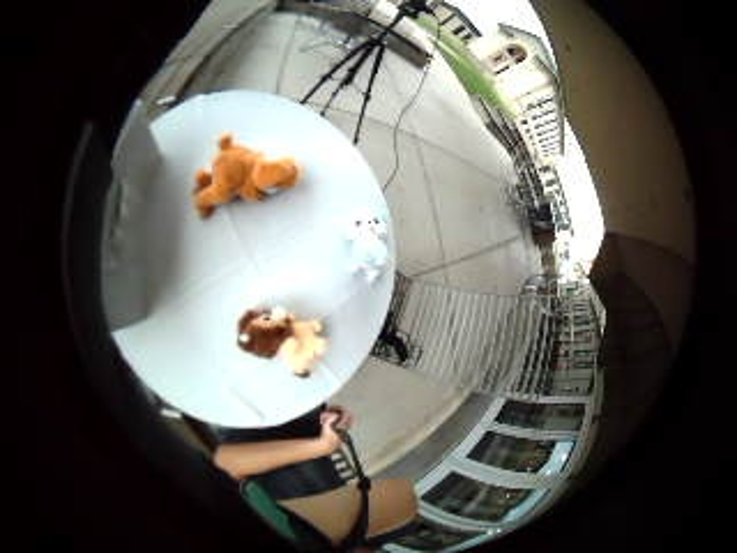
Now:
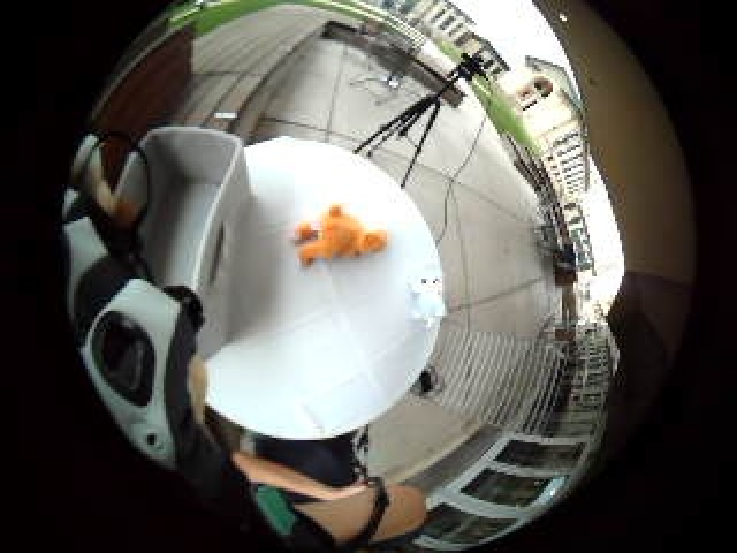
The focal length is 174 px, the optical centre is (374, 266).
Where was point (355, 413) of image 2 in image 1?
[299, 392]
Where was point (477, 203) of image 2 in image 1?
[447, 162]
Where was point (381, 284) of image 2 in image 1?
[302, 230]
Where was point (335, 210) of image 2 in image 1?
[224, 142]
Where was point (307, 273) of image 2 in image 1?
[207, 225]
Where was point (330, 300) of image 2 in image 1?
[236, 255]
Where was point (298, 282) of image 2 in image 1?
[199, 238]
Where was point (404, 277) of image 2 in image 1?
[331, 221]
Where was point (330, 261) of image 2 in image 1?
[231, 207]
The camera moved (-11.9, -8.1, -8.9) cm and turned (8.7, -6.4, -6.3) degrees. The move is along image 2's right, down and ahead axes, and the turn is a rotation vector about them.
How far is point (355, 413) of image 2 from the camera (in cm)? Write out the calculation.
In image 1: (299, 392)
Lens distortion: too large to triangulate
Depth by eye ≈ 36.0 cm
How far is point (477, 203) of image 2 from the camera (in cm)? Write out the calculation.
In image 1: (447, 162)
Lens distortion: too large to triangulate
Depth by eye ≈ 210.6 cm
